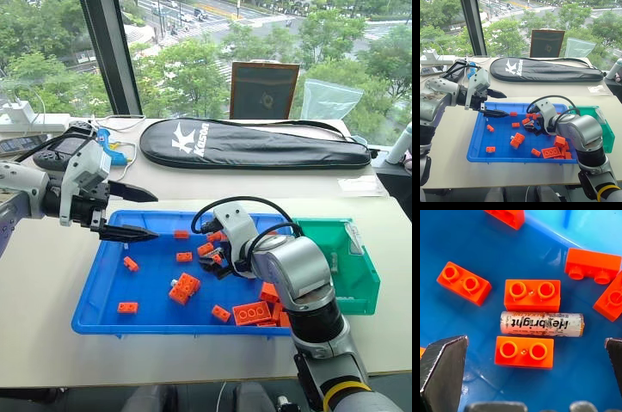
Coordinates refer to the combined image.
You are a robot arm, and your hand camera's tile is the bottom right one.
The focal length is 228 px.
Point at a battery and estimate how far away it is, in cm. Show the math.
Pixel: (541, 324)
Edge pixels: (500, 322), (583, 325)
Size in pixels = sqrt((583 - 500)^2 + (325 - 322)^2) = 83 px
Physical size: about 4.8 cm
Depth = focal length * physical size / size in pixels = 228 * 4.8 / 83 = 13.2 cm
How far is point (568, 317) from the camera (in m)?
0.13
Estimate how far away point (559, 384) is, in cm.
13.2
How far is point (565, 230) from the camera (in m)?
0.15
